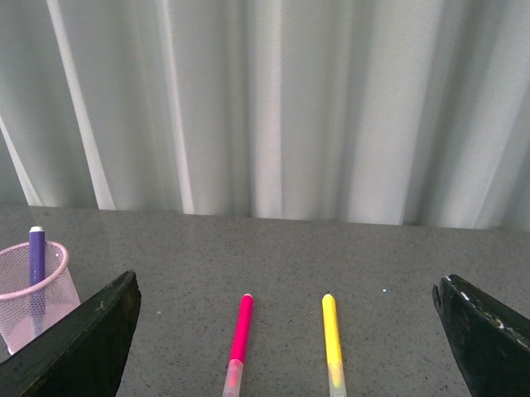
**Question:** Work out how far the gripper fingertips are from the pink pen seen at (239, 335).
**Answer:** 34 cm

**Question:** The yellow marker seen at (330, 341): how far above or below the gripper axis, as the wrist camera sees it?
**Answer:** down 26 cm

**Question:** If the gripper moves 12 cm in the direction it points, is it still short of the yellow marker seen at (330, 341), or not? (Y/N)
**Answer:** Y

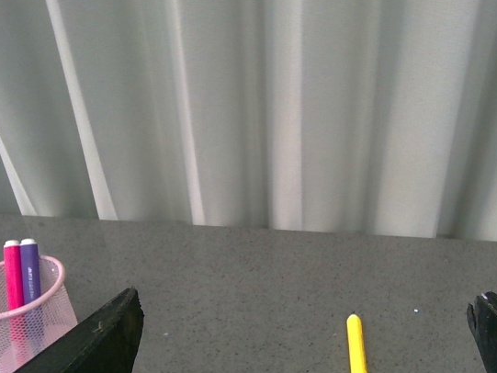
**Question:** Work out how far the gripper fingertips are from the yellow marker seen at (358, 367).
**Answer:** 33 cm

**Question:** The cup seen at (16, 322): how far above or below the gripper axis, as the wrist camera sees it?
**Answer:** down 19 cm

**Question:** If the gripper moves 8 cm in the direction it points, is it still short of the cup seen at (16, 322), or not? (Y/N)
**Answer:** Y

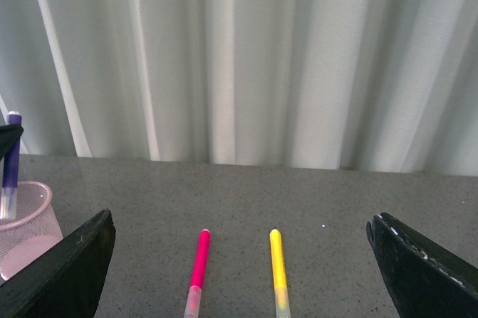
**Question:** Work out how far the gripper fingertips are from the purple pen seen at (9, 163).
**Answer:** 35 cm

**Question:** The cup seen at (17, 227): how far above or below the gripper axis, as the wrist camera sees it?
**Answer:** down 16 cm

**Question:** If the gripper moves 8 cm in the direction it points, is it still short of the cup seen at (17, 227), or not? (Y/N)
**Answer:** Y

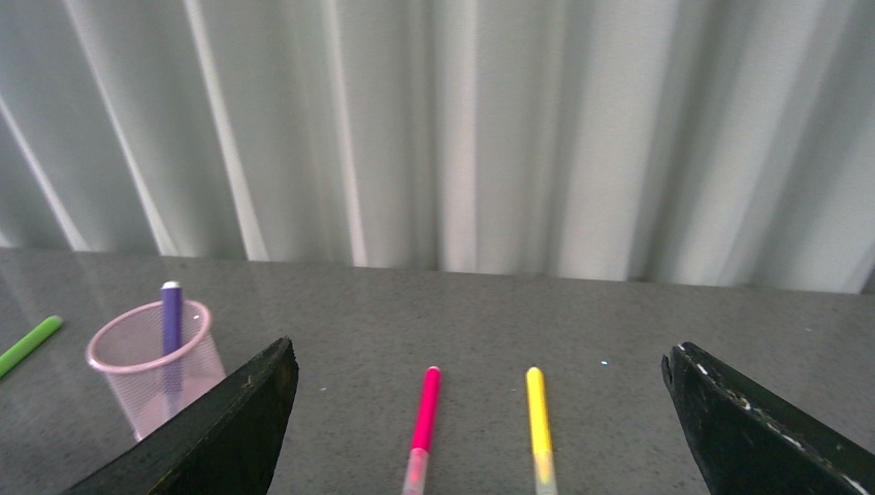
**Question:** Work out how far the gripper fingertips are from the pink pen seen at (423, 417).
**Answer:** 34 cm

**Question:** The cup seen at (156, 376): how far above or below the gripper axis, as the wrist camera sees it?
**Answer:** down 19 cm

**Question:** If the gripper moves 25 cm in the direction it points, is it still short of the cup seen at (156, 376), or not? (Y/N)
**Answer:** N

